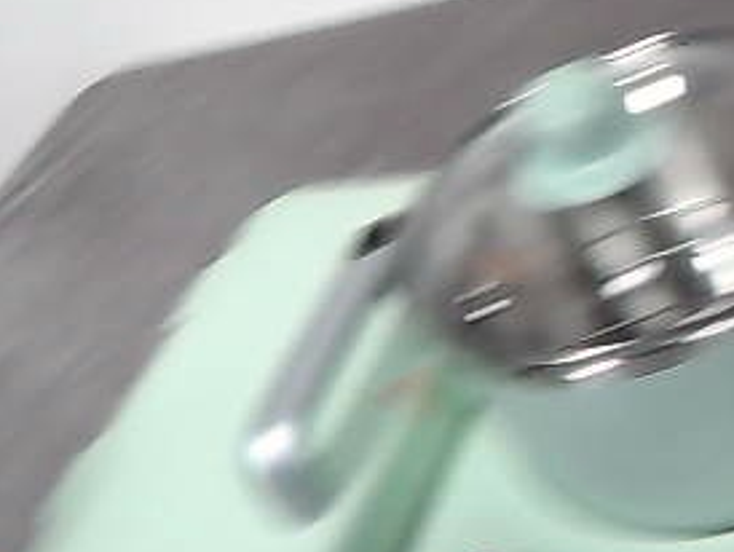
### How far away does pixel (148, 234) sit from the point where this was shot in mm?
874 mm

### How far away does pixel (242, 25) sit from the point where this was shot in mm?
1021 mm

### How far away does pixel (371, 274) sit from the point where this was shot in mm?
468 mm

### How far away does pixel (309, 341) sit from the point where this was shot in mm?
453 mm

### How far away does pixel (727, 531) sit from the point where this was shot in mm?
390 mm

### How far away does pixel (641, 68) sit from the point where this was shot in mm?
419 mm

